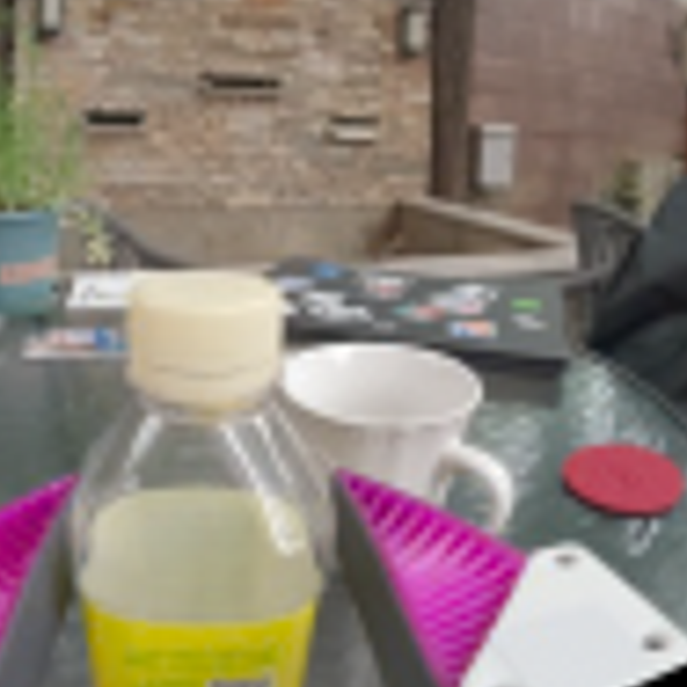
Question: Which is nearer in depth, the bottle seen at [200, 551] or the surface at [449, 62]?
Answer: the bottle seen at [200, 551]

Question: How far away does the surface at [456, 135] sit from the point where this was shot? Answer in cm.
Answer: 392cm

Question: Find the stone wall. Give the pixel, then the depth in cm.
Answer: [208, 62], 325cm

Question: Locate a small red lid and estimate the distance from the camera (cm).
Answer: [624, 486], 38cm

